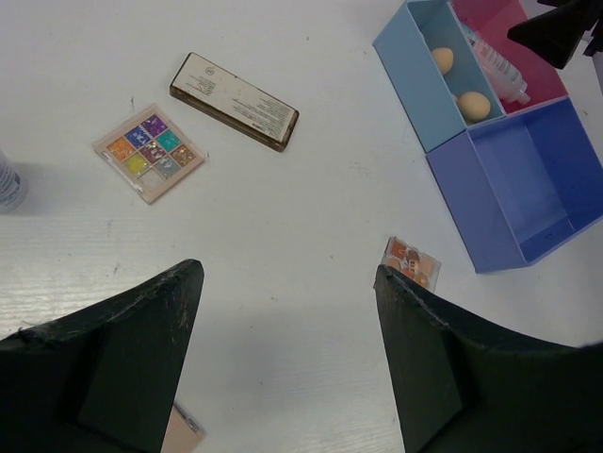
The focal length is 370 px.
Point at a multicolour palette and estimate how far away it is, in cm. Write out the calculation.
Position in the image: (147, 150)
Endpoints: (123, 125), (177, 183)
Span in the image = sqrt((177 - 123)**2 + (183 - 125)**2) = 79 px
True span ~ 7.2 cm
Depth = focal length * true span / span in the image = 370 * 7.2 / 79 = 33.7 cm
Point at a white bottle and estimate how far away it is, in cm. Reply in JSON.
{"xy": [505, 77], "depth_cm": 48.6}
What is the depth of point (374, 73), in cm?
48.1
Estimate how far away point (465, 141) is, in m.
0.417
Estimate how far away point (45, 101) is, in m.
0.323
